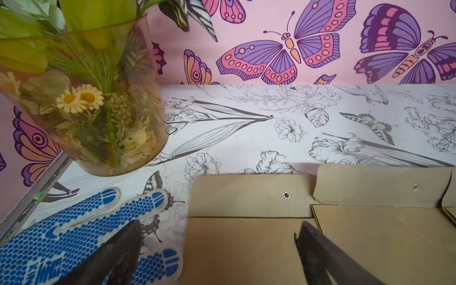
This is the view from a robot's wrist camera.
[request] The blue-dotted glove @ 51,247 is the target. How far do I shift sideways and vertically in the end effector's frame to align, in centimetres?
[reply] Left: 17.1 centimetres, then down: 7.6 centimetres
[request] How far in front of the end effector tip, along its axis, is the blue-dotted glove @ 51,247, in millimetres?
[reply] Roughly 36 millimetres
